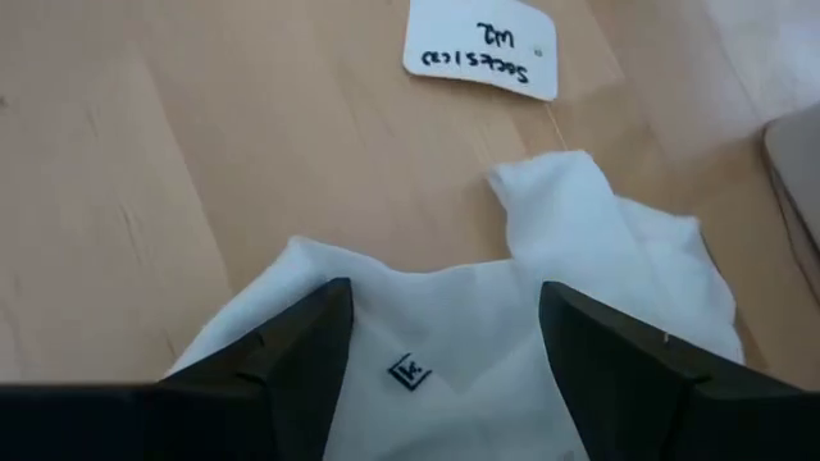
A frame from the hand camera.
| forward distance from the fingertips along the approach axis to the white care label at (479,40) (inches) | 1.9 |
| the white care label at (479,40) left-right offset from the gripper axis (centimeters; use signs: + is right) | 1.2 |
